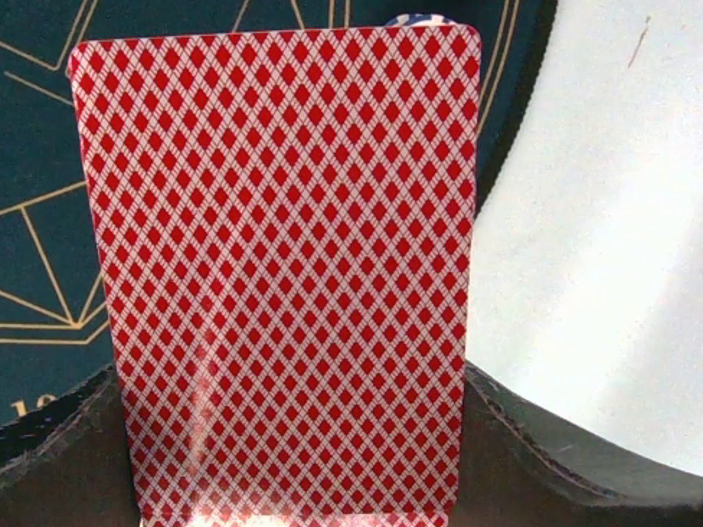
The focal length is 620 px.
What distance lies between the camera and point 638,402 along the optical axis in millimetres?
340

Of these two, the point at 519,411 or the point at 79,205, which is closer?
the point at 519,411

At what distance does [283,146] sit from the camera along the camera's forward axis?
0.098 meters

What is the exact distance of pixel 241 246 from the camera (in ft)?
0.334

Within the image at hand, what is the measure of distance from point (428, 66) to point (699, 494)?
6.6cm

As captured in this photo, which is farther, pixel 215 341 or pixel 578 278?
pixel 578 278

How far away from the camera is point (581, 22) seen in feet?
1.009

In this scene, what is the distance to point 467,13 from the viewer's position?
293 mm

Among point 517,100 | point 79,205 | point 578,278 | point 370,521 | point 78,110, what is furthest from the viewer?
point 578,278

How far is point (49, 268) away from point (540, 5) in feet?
0.846

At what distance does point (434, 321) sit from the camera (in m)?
0.108

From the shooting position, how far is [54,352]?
0.910 feet

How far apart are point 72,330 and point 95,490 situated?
20.4 cm

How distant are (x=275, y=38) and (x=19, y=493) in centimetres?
7.1

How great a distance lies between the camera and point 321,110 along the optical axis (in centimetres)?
9.7

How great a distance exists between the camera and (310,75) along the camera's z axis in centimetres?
9.5

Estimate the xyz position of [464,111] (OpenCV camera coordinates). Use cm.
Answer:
(1.7, -2.3, 9.8)

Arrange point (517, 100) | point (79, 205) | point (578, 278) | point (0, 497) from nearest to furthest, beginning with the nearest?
point (0, 497) < point (79, 205) < point (517, 100) < point (578, 278)

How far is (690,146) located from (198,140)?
303 mm

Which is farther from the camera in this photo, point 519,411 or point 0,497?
point 519,411

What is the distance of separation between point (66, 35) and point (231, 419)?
0.224 meters

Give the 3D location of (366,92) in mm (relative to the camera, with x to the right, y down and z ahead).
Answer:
(2, -26, 96)

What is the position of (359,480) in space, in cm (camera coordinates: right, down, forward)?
(0.1, 4.1, 11.6)
